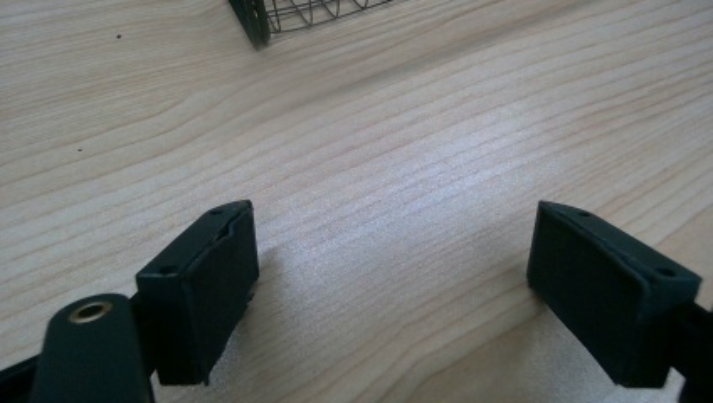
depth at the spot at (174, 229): 0.111 meters
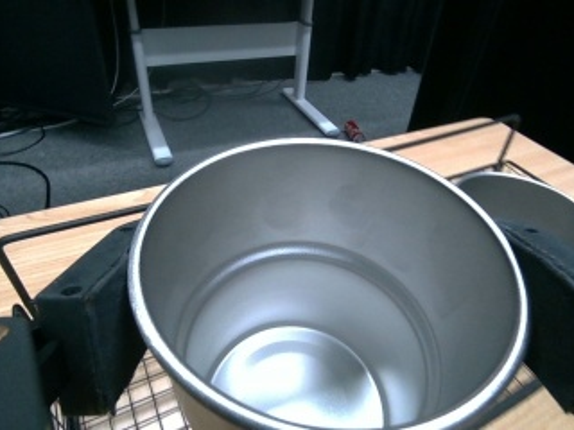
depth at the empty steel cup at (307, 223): 0.108 meters
